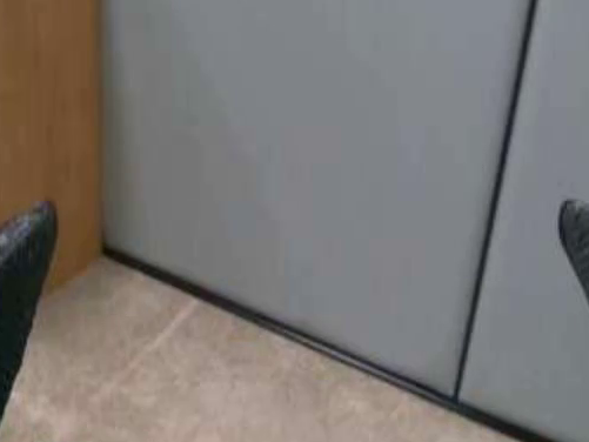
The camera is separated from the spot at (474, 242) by 666 mm.
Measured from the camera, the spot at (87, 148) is 876 mm away.
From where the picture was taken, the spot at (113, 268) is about 893 mm away.
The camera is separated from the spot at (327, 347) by 802 mm.
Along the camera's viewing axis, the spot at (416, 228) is 690 mm out.
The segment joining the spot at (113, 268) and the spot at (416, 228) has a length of 481 mm.
